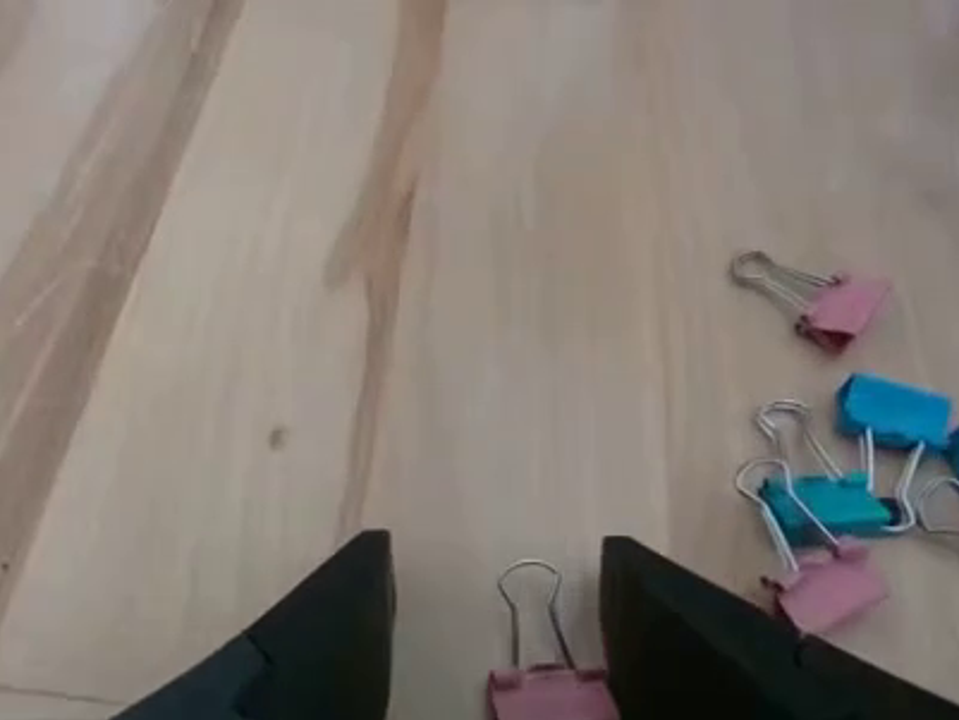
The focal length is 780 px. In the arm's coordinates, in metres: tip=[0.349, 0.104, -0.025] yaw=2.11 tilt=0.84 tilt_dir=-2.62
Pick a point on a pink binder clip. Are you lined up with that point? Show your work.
Pink binder clip: at (551, 702)
Spot straight below the gripper: (490, 567)
Gap right in the image ≈ 0.008 m
Gap up in the image ≈ -0.019 m
Image right, in the arm's axes = (cos(yaw), sin(yaw)) = (cos(2.11), sin(2.11)) = (-0.513, 0.858)
Image up, in the arm's axes = (-sin(yaw), cos(yaw)) = (-0.858, -0.513)
Move = gap right × image right + gap up × image up = 0.008 × (-0.513, 0.858) + (-0.019) × (-0.858, -0.513) = (0.012, 0.017) m
New position = tip + move = (0.349, 0.104) + (0.012, 0.017) = (0.361, 0.121) m
Distance to move = √(0.012² + 0.017²) = 0.021 m
Lined up (within 0.02 m)? 0.021 ≥ 0.02, so no
